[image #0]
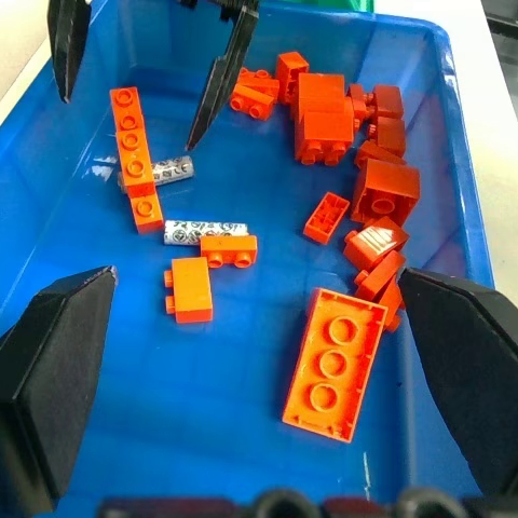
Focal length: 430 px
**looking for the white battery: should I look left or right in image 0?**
left

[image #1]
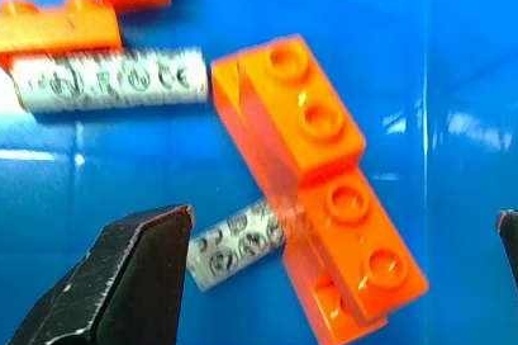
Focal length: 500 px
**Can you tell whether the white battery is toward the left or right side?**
left

